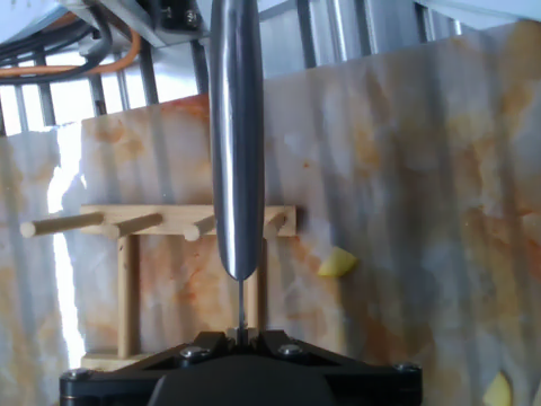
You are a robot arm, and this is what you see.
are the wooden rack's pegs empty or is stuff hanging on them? They look empty
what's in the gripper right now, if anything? It's holding a utensil with a smooth, rounded metal handle, probably a knife.
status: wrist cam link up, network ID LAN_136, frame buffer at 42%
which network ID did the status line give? The network ID is LAN_136.
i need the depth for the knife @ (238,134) The camera is 14.9 cm from the knife @ (238,134).
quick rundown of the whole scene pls A metal-handled utensil is in a black gripper, over a glossy surface with a mottled orange, brown and grey pattern. There's a light wooden rack with pegs behind it and a couple of small yellow pieces on the right. Black and orange cables and some metal slats or ribbing are visible along the top.
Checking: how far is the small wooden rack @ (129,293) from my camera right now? 37.4 cm.
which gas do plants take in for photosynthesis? Carbon dioxide
